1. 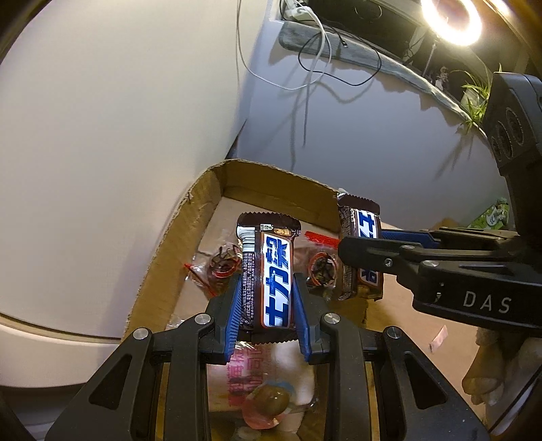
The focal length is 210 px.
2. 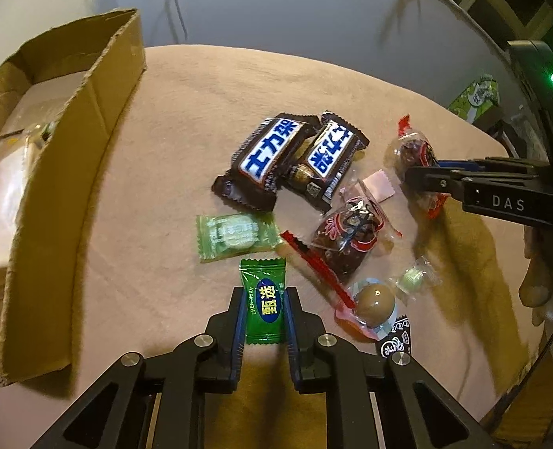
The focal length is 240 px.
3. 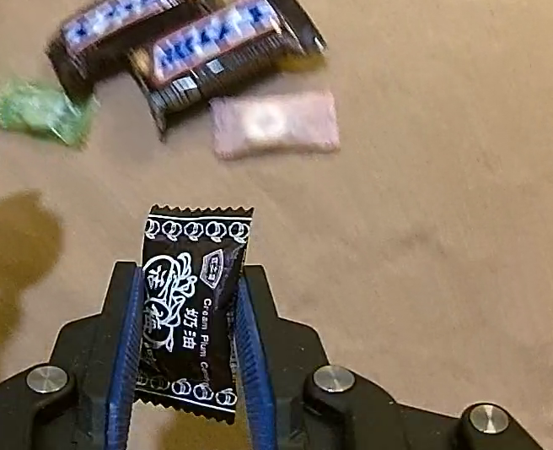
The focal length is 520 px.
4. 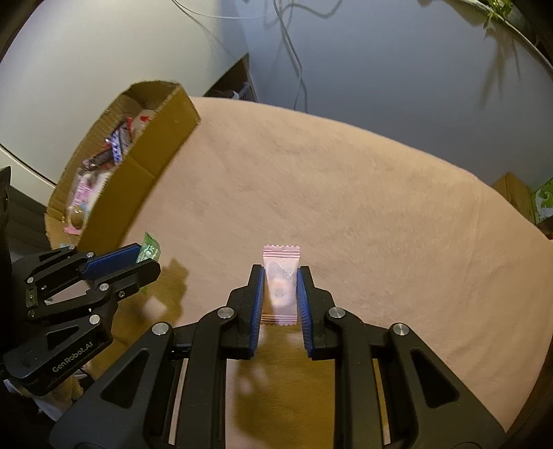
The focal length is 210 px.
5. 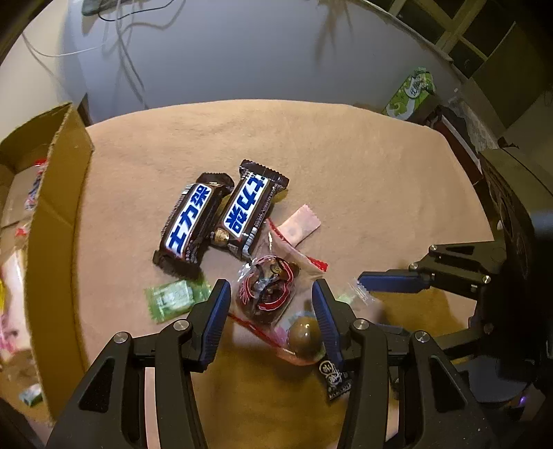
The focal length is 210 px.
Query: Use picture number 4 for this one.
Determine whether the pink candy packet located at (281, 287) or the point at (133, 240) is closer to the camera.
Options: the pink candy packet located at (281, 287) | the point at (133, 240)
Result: the pink candy packet located at (281, 287)
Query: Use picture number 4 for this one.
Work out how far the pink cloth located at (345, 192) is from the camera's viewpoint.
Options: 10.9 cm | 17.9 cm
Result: 17.9 cm
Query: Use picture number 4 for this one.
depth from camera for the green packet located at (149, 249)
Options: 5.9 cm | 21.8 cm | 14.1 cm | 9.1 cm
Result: 14.1 cm
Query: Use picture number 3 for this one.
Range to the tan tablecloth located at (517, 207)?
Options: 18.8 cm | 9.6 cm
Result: 18.8 cm
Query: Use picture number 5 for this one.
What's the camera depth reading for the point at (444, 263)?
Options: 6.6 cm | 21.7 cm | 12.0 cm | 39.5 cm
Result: 12.0 cm
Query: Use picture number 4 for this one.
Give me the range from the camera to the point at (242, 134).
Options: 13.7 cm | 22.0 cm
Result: 22.0 cm
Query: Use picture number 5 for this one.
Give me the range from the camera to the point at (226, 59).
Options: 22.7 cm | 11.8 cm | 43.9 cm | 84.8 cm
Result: 43.9 cm
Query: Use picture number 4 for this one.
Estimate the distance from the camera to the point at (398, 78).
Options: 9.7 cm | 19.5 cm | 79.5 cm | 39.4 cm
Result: 39.4 cm
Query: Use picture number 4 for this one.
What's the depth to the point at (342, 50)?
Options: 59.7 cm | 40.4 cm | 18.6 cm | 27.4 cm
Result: 40.4 cm
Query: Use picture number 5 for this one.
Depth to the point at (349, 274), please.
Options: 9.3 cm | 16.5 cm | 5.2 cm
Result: 16.5 cm
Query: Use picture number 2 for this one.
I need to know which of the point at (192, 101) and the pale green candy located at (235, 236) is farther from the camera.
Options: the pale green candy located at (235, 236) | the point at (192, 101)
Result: the point at (192, 101)
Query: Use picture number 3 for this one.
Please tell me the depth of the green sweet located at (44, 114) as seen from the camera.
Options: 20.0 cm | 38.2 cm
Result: 20.0 cm
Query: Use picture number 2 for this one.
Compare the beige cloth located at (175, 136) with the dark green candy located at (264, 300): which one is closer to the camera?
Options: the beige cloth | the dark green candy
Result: the dark green candy
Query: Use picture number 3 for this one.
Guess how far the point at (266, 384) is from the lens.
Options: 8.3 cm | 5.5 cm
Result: 8.3 cm
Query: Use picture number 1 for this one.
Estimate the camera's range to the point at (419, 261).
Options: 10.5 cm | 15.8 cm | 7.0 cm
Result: 7.0 cm
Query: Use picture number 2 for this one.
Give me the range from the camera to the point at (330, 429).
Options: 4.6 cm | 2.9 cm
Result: 4.6 cm
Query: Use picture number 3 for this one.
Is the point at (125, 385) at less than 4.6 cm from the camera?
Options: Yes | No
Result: No
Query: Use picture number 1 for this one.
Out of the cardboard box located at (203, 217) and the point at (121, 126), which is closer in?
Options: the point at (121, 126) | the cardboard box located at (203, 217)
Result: the point at (121, 126)
